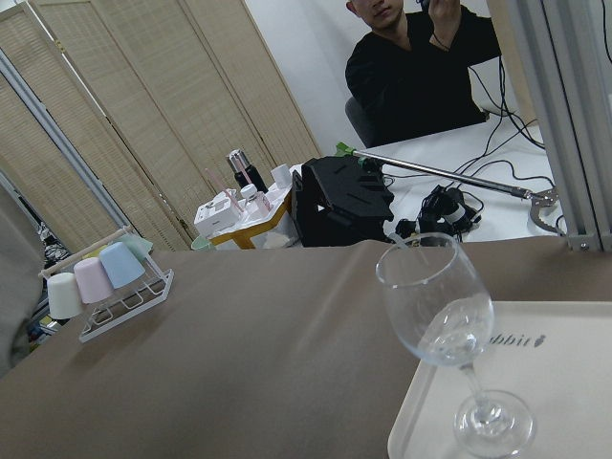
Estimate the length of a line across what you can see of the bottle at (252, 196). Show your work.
Actual size ≈ 9.1 cm
Edges: (246, 185), (263, 216)
Size in pixels = √((263 − 246)² + (216 − 185)²) = 35 px
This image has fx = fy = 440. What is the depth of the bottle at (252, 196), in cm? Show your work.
Depth = focal length × actual size / size in pixels = 440 × 9.1 / 35 = 114.4 cm
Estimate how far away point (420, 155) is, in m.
1.288
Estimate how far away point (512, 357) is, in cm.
45.4
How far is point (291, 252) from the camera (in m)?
0.896
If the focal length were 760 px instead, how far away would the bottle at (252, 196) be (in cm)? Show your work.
Depth = focal length × actual size / size in pixels = 760 × 9.1 / 35 = 197.6 cm
